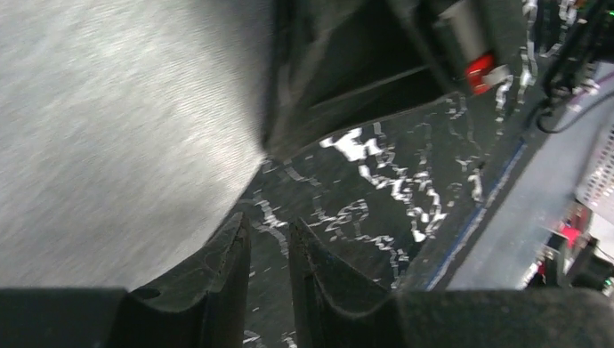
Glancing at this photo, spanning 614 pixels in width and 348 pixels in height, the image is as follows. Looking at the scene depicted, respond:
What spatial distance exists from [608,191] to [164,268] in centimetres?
82.3

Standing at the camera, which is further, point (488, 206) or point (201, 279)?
point (488, 206)

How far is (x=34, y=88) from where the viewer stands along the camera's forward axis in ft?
0.36

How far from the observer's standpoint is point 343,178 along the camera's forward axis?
0.791 ft

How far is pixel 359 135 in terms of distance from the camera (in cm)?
23.4

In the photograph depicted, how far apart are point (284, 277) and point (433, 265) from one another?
8.92 inches

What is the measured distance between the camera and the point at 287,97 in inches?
5.66

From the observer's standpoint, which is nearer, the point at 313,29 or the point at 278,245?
the point at 313,29

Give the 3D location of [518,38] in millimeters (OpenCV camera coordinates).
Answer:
(63, -40, 119)

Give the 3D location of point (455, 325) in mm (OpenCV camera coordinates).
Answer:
(12, 13, 33)

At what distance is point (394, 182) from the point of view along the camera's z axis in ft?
0.94

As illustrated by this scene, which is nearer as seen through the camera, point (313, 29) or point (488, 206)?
point (313, 29)

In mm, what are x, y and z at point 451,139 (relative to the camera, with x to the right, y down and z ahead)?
(116, -28, 321)

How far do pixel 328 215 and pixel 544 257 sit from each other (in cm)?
77.6

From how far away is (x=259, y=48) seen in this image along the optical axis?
0.16 metres

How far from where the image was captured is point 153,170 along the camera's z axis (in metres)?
0.15

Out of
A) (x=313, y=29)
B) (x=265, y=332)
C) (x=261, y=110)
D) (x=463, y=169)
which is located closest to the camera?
(x=313, y=29)

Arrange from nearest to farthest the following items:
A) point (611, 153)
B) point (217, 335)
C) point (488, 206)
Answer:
point (217, 335), point (488, 206), point (611, 153)

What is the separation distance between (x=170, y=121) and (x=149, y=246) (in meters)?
0.06

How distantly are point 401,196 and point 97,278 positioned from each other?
0.22 m

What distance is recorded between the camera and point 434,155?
0.31 meters

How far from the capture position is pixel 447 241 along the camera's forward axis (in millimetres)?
407

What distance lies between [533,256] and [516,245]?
17.8 cm
